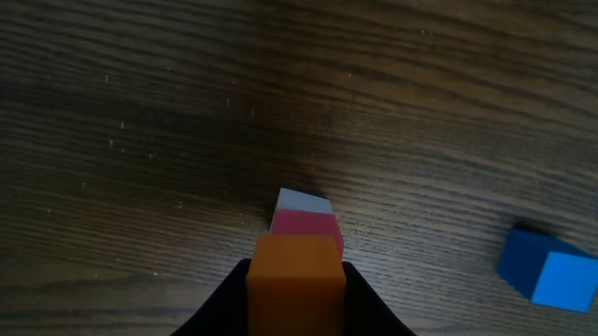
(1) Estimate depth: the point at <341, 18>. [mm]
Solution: approximately 141 mm
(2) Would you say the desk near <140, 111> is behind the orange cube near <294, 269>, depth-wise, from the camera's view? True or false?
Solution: true
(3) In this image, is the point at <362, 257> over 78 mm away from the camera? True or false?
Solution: true
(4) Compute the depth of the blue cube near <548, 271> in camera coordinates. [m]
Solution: approximately 0.134 m
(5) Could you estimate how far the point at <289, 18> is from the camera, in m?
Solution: approximately 0.142 m
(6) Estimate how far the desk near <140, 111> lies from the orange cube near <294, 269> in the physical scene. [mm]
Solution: approximately 116 mm
